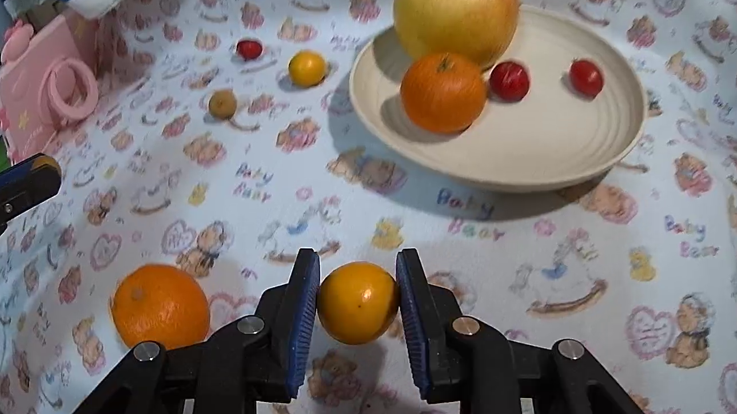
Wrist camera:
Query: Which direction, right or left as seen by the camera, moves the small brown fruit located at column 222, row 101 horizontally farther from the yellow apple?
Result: Left
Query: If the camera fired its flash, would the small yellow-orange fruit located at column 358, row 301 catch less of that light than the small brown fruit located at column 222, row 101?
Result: No
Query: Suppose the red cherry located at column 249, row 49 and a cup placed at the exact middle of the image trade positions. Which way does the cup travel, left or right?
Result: Left
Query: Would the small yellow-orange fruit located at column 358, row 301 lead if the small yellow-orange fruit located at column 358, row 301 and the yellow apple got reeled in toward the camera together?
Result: Yes
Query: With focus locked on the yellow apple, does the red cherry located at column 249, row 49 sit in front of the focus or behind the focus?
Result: Behind the focus
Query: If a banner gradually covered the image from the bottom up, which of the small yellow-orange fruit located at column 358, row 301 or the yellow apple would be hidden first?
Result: The small yellow-orange fruit
